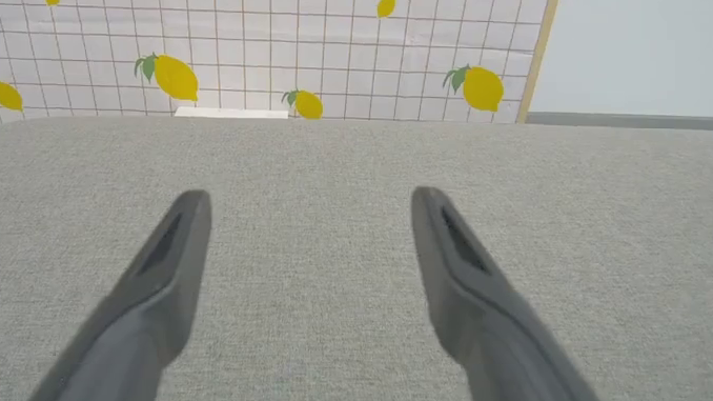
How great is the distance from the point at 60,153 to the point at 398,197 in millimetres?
267

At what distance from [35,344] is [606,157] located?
0.422 meters

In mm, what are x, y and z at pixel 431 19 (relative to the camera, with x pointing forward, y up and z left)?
(878, 306, -125)

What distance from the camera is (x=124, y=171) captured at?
36.5 centimetres

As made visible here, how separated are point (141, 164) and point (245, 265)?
0.472 feet

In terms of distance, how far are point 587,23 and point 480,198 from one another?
872 millimetres

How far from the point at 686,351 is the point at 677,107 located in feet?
3.664

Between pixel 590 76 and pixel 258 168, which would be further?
pixel 590 76

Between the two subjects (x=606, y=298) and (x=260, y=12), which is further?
(x=260, y=12)

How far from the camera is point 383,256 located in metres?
0.308

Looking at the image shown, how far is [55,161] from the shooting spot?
374 mm

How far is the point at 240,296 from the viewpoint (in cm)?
27.3

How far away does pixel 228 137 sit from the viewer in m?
0.418

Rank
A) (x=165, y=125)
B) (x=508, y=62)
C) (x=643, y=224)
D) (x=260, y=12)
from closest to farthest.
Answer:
(x=643, y=224) < (x=165, y=125) < (x=260, y=12) < (x=508, y=62)

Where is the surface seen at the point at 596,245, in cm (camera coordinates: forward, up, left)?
(33.7, -2.7, -14.5)

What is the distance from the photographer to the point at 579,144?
18.02 inches

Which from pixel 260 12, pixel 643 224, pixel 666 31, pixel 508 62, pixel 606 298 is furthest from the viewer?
pixel 666 31

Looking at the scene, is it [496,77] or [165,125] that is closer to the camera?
[165,125]

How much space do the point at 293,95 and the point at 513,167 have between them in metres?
0.593

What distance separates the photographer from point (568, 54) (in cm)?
111.0

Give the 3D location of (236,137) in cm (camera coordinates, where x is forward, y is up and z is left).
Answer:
(41.8, 5.3, 10.0)

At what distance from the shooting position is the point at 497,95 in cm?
96.6

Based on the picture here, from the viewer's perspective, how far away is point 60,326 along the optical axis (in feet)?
0.812
